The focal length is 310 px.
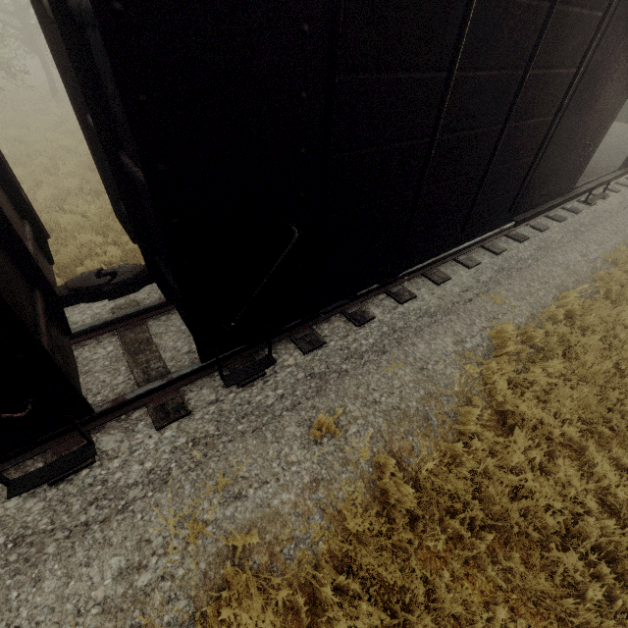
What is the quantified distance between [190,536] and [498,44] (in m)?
5.36

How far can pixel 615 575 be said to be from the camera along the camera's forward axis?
10.5 feet

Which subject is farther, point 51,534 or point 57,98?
point 57,98

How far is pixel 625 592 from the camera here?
308 cm

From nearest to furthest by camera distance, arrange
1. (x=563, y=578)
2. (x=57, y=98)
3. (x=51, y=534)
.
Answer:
(x=51, y=534) → (x=563, y=578) → (x=57, y=98)

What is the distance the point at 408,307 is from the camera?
18.0 ft

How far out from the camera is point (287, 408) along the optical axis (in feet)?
13.4

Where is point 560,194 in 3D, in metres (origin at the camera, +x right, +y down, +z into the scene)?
(4.90, -2.37, 6.24)

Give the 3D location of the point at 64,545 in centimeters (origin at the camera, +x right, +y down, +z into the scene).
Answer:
(-234, 217, 295)

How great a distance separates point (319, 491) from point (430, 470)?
1.50 m

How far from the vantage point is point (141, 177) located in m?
2.07

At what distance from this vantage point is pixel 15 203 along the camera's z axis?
131 inches

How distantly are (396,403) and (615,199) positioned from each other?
11.2 metres

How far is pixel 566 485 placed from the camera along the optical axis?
372cm

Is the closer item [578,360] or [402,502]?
[402,502]

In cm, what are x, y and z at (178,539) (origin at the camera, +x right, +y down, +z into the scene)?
(-131, 216, 302)

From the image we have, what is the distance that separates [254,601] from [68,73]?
5166 millimetres

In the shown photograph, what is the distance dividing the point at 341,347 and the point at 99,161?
12.5ft

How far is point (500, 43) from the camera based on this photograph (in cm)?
291

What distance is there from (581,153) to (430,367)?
15.9ft

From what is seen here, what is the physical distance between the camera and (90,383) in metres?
4.07

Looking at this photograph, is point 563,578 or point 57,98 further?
point 57,98

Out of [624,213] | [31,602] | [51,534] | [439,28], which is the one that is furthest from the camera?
[624,213]
